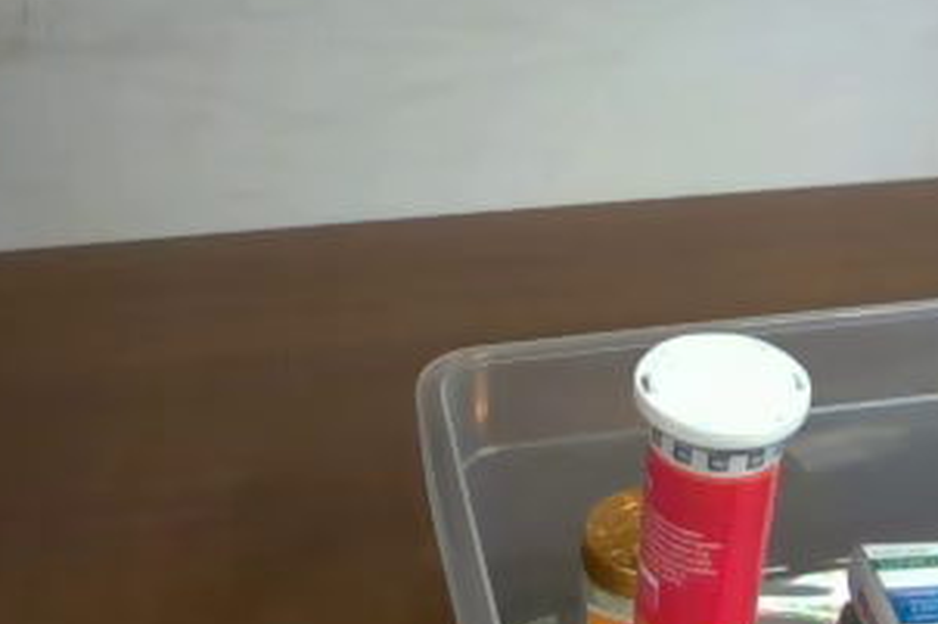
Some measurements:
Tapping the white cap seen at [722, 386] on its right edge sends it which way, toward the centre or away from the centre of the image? toward the centre
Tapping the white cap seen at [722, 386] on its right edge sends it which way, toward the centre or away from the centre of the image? toward the centre
